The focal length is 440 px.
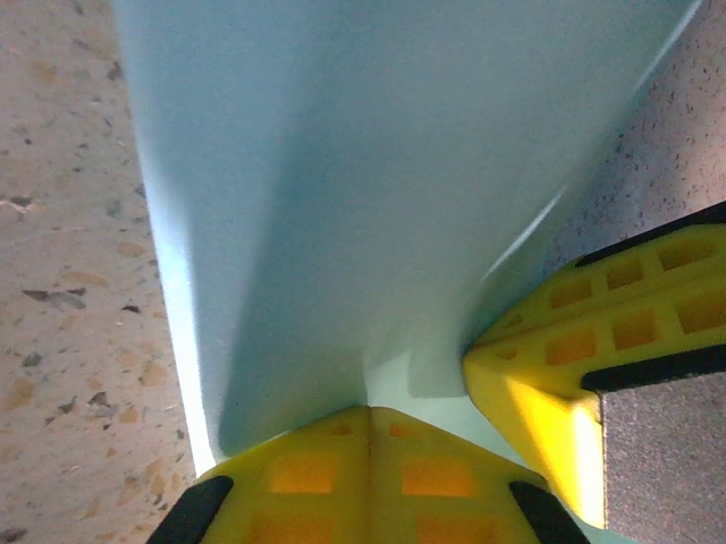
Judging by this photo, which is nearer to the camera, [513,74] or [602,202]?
[513,74]

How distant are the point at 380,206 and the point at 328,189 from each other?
0.039 ft

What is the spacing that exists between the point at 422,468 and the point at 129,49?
2.91 inches

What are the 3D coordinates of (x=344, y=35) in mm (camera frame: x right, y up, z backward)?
(-3, 39, -72)

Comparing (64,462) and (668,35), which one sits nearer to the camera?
(64,462)

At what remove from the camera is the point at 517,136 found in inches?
4.06

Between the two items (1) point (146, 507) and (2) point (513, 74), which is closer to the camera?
(1) point (146, 507)

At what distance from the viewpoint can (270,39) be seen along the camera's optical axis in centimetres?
6.6

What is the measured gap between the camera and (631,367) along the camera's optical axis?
7.2 centimetres

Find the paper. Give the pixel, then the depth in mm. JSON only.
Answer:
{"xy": [373, 169], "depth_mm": 82}

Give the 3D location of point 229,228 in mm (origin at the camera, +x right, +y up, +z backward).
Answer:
(-21, 7, -69)

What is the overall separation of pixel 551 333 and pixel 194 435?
0.07 metres

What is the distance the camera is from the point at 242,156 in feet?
0.22

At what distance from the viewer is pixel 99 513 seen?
67 millimetres

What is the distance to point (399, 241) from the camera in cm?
8.9

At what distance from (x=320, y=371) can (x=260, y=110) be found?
4.8cm

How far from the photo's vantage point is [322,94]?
0.07 metres

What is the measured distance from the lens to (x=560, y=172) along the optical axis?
0.12 metres
